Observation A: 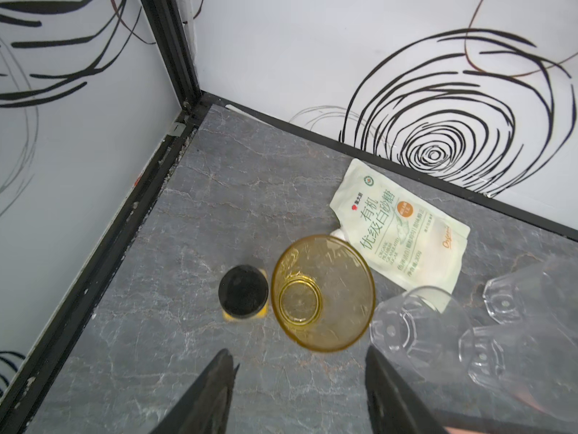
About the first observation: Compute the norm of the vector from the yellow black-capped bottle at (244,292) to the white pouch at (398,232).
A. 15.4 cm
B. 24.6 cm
B
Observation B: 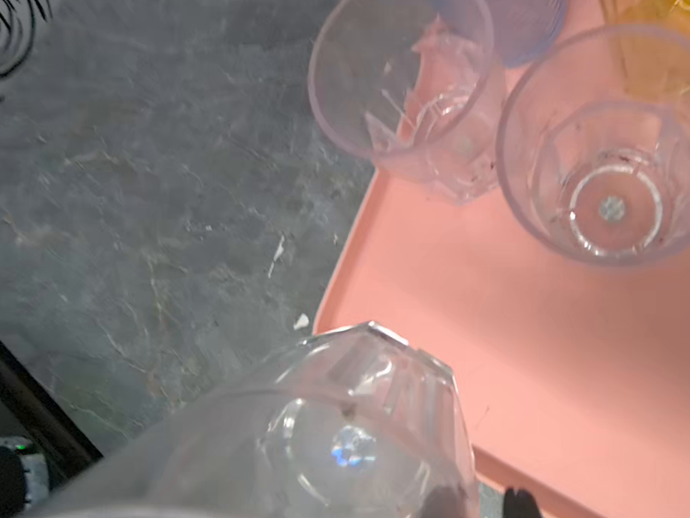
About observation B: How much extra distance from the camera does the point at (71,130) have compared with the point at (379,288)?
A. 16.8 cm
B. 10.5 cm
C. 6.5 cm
A
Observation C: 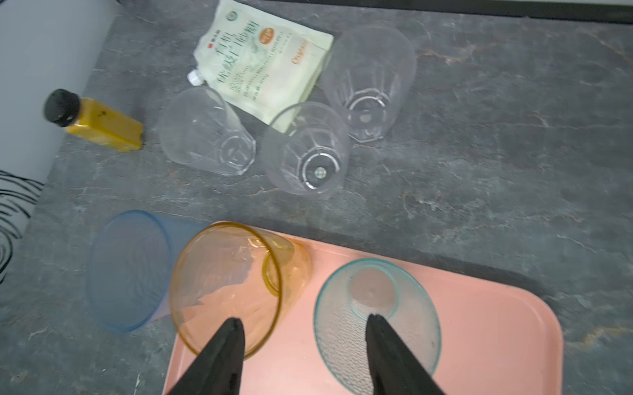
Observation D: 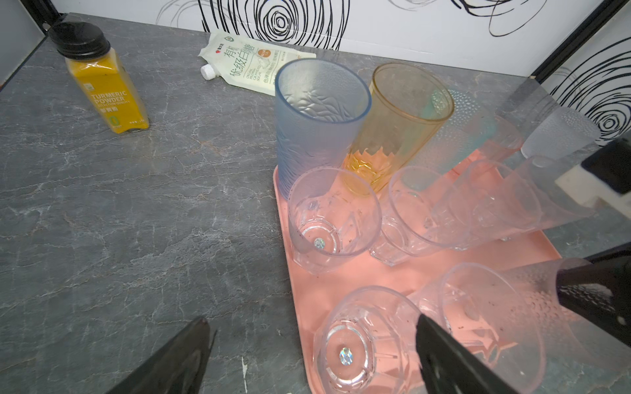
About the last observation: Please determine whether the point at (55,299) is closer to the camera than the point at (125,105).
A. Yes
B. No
A
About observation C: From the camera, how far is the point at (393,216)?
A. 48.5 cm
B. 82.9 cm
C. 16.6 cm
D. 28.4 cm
D
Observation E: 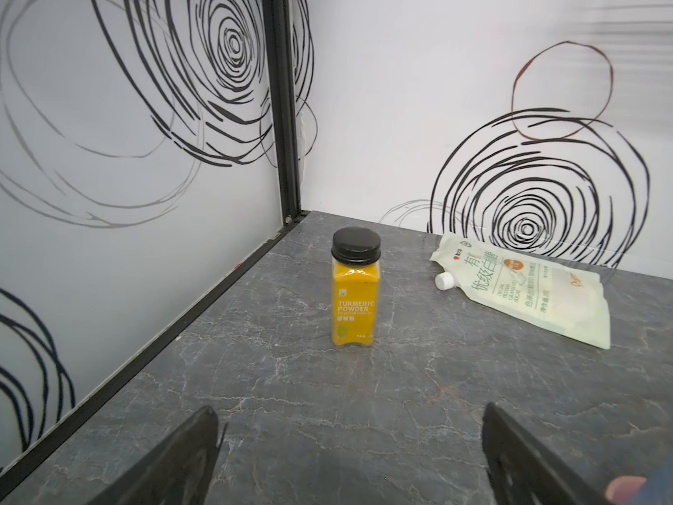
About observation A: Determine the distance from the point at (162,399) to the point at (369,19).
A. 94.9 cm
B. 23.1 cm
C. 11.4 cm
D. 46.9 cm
D
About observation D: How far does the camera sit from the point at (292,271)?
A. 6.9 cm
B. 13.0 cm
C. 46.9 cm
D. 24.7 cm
D
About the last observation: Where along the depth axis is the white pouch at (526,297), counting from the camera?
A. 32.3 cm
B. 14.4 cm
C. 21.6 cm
A
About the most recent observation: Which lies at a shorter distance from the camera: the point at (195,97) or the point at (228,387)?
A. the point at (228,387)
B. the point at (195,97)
A
